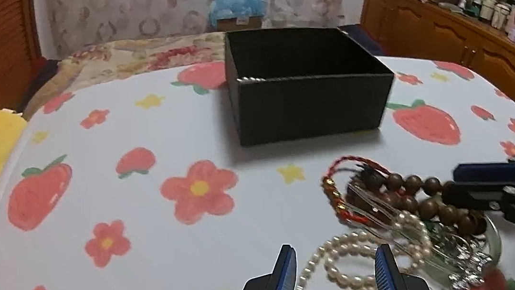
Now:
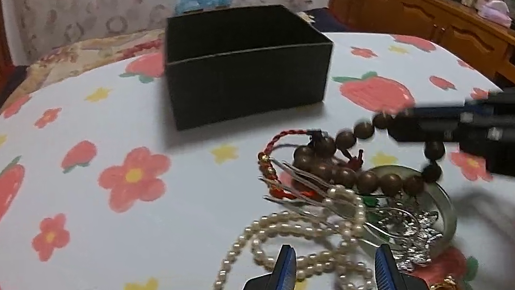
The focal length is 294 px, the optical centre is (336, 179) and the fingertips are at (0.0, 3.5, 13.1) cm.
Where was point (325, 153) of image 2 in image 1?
[390, 181]
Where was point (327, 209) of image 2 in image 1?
[396, 233]
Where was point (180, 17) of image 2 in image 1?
[230, 31]
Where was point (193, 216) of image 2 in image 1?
[265, 233]
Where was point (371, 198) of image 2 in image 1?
[430, 224]
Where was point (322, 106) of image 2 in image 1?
[379, 133]
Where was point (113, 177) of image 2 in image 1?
[177, 188]
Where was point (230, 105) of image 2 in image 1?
[295, 127]
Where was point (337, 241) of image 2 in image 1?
[405, 262]
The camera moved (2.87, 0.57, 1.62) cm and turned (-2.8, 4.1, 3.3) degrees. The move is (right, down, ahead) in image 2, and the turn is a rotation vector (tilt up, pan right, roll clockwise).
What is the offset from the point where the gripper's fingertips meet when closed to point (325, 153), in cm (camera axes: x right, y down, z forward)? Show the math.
Same point in image 1: (390, 181)
Lens distortion: small
Corrected for the turn = (390, 181) rotated by (2.8, -4.1, -3.3) degrees = (368, 164)
Shift in x = 368 - 325 = 43 px
Pixels from centre = 368 - 336 = 32 px
Depth = (focal length × move right - pixels from centre × move ahead) / shift = (294 × 2.87 - 32 × 1.62) / 43 = (843.78 - 51.84) / 43 = 791.94 / 43 = 18.4 cm
Right of the camera = (x - centre x) × depth / focal length = (325 - 336) × 18.4 / 294 = -0.7 cm
Down from the camera = (y - centre y) × depth / focal length = (153 - 179) × 18.4 / 294 = -1.6 cm
Offset = (right, down, depth) - fingertips = (-0.7, -1.6, 18.4) - (0.0, 3.5, 13.1) = (-0.7, -5.1, 5.3) cm
Would closing now pinch that exact spot? no
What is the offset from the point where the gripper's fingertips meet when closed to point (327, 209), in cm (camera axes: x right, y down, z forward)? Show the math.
Same point in image 1: (396, 233)
Lens distortion: small
Corrected for the turn = (396, 233) rotated by (2.8, -4.1, -3.3) degrees = (377, 215)
Shift in x = 377 - 327 = 50 px
Pixels from centre = 377 - 336 = 41 px
Depth = (focal length × move right - pixels from centre × move ahead) / shift = (294 × 2.87 - 41 × 1.62) / 50 = (843.78 - 66.42) / 50 = 777.36 / 50 = 15.5 cm
Right of the camera = (x - centre x) × depth / focal length = (327 - 336) × 15.5 / 294 = -0.5 cm
Down from the camera = (y - centre y) × depth / focal length = (209 - 179) × 15.5 / 294 = 1.6 cm
Offset = (right, down, depth) - fingertips = (-0.5, 1.6, 15.5) - (0.0, 3.5, 13.1) = (-0.5, -1.9, 2.4) cm
Would closing now pinch that exact spot? no
